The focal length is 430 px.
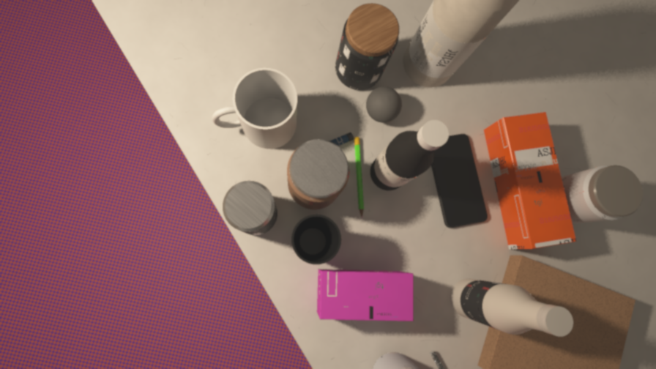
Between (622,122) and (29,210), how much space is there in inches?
67.17

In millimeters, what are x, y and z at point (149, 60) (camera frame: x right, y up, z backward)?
(-287, 199, -689)

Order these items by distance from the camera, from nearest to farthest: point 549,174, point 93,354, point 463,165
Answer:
point 549,174 < point 463,165 < point 93,354

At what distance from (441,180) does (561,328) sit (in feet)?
0.974

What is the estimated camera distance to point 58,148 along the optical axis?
1509 mm

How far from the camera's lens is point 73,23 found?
62.37 inches

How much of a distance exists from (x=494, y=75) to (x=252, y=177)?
17.48 inches

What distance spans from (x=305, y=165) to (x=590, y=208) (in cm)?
41.5

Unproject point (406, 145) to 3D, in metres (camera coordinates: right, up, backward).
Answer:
(0.095, 0.047, -0.519)

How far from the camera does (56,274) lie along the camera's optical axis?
1443 mm

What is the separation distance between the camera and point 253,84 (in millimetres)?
624

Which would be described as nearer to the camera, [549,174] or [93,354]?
[549,174]

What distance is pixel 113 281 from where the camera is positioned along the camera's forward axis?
1455mm

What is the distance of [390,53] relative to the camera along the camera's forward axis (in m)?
0.599

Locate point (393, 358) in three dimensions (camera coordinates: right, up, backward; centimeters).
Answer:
(9.3, -24.8, -61.1)

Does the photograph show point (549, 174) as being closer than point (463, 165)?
Yes

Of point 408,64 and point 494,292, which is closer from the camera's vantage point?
point 494,292

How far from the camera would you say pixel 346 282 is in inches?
23.03

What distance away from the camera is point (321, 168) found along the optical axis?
55.2 cm

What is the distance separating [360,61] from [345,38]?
37 millimetres

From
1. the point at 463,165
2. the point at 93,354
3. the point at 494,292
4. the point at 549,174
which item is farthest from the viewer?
the point at 93,354

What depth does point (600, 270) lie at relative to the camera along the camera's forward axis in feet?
2.285

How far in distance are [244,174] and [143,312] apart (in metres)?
1.020
